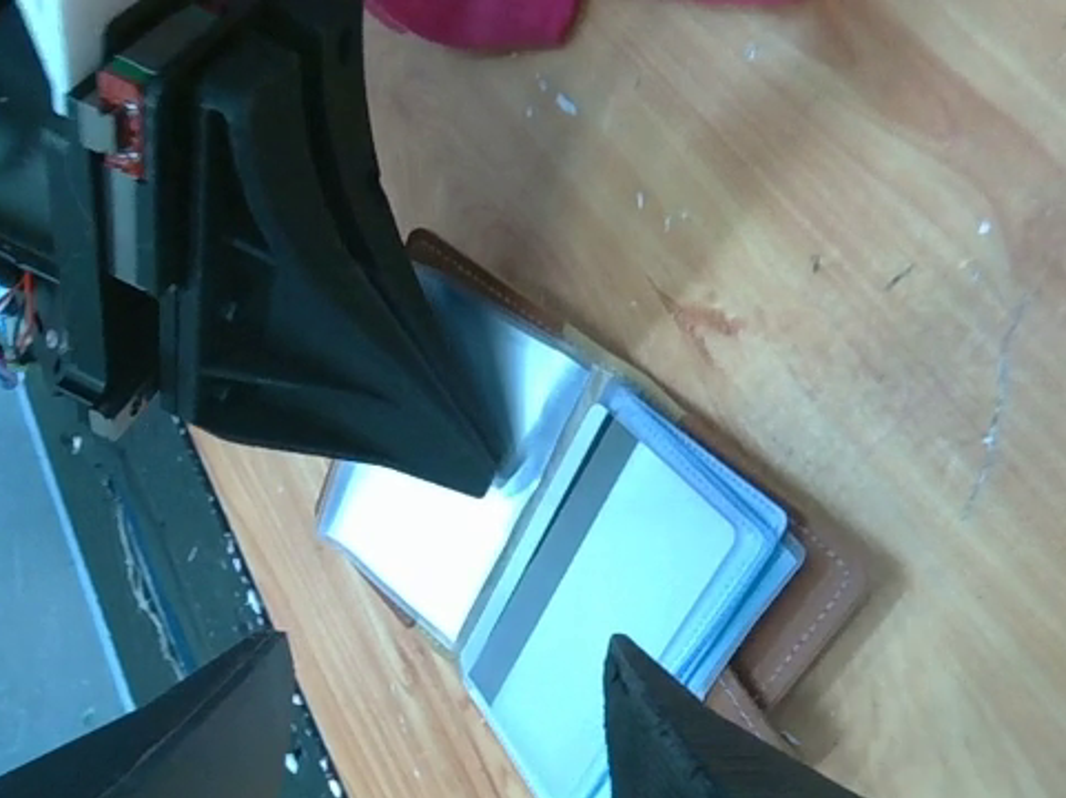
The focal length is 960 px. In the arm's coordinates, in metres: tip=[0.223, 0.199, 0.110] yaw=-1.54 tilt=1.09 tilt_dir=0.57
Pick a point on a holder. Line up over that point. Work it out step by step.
Holder: at (823, 621)
Where the gripper would land: (702, 617)
Error right in the picture ≈ 0.019 m
Error up in the picture ≈ -0.001 m
Picture right, in the arm's axes = (cos(yaw), sin(yaw)) = (cos(-1.54), sin(-1.54)) = (0.031, -1.000)
Picture up, in the arm's axes = (-sin(yaw), cos(yaw)) = (1.000, 0.031)
Move = error right × picture right + error up × picture up = 0.019 × (0.031, -1.000) + (-0.001) × (1.000, 0.031) = (0.000, -0.019) m
Target = tip + move = (0.223, 0.199) + (0.000, -0.019) = (0.223, 0.180) m
Distance to move = √(0.000² + (-0.019)²) = 0.019 m
Already lined up (within 0.02 m)? 0.019 < 0.02, so yes
